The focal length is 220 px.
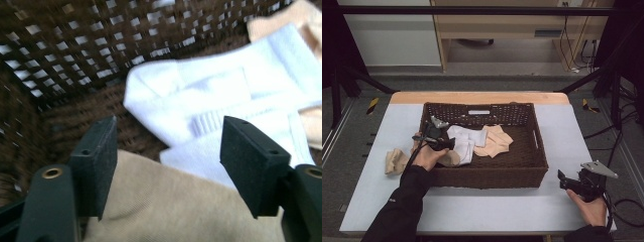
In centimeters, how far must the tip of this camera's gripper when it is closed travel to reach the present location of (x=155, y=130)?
4.2

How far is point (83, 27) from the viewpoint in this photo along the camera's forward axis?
146 millimetres

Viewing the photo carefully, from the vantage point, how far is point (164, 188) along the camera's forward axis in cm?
13.8

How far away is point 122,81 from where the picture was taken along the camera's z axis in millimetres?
195

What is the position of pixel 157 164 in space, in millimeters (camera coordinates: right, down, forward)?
(-3, 27, 140)

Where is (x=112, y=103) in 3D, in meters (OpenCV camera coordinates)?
(-0.042, -0.015, 0.183)

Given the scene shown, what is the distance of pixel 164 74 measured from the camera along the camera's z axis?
0.181m

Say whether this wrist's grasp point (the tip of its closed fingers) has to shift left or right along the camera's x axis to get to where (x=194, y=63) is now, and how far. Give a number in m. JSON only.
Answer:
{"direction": "right", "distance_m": 0.026}

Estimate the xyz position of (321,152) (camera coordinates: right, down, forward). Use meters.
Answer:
(0.111, 0.022, 0.158)

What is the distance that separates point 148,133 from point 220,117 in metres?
0.055

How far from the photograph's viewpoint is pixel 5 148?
106mm

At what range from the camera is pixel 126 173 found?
13.9 cm

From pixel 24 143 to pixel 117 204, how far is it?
0.068m

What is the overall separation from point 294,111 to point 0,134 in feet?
0.556

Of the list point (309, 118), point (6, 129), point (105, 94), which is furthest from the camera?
point (105, 94)

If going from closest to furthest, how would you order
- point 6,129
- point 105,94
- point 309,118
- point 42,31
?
1. point 6,129
2. point 42,31
3. point 309,118
4. point 105,94

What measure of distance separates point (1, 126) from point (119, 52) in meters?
0.102

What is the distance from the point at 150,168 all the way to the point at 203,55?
119 millimetres

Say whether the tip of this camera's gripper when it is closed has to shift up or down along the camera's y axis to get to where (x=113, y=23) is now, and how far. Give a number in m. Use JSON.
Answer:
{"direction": "up", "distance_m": 0.076}

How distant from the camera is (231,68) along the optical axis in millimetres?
183

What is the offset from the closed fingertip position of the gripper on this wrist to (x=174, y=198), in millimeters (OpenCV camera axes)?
(6, 41, 22)

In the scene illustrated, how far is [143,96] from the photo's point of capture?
166 millimetres

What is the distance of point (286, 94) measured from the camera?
0.147m

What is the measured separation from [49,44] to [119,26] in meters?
0.050

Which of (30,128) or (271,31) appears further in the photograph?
(271,31)

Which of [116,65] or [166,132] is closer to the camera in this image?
[166,132]
